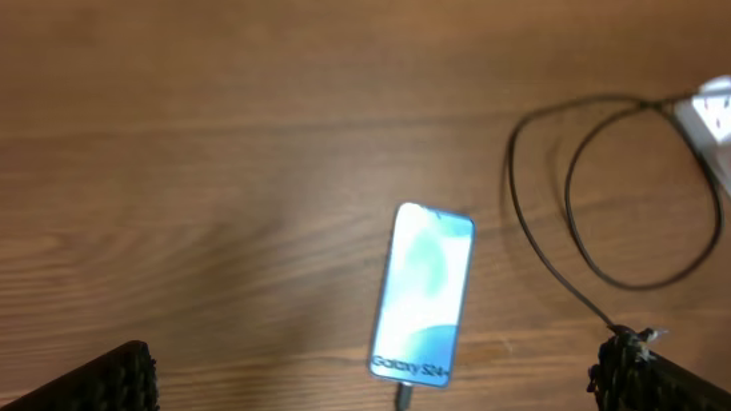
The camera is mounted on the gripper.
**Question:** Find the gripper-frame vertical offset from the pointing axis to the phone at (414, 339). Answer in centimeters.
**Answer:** down by 20.4 cm

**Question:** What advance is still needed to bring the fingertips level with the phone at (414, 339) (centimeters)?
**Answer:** 23.1 cm

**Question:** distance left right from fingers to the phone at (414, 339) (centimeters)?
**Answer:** right by 4.6 cm

